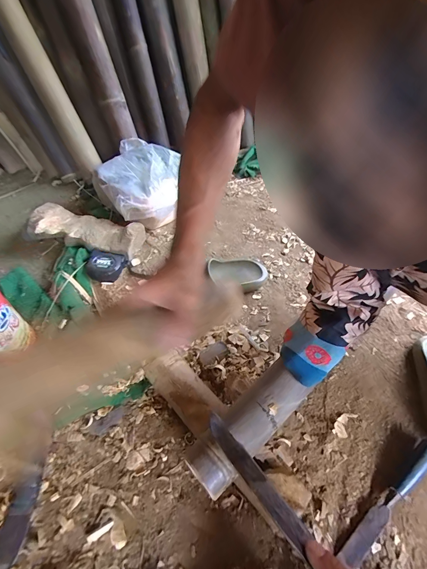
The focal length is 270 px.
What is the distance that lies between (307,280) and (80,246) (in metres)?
0.60

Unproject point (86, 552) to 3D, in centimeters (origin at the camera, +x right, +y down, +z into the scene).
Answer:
(-17.4, 36.7, 37.4)

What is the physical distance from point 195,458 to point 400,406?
0.39 metres

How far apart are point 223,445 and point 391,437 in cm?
31.4

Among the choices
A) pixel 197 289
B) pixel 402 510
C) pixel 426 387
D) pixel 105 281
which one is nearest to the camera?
pixel 197 289

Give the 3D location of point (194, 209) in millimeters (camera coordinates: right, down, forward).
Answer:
(-23, -91, 331)

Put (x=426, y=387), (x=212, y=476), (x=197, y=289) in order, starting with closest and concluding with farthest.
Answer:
(x=197, y=289)
(x=212, y=476)
(x=426, y=387)

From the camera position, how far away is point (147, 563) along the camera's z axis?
1.216 ft

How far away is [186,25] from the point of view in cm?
90.2

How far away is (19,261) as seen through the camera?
0.73 meters

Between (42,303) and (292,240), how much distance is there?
0.67 metres

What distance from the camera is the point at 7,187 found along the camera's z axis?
0.98 m

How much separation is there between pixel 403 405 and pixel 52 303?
73.9 centimetres

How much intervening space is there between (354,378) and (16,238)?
0.95 metres

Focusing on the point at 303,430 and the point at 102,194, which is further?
the point at 102,194

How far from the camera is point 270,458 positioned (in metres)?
0.44

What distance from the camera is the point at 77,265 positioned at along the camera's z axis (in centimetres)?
68.7

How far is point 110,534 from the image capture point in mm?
386

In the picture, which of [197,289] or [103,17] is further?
[103,17]

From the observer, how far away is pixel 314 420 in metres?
0.48

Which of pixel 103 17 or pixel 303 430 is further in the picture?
pixel 103 17

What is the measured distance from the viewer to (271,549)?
1.246 ft

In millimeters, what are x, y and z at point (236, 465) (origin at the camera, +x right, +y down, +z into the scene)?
(29, 229, 346)
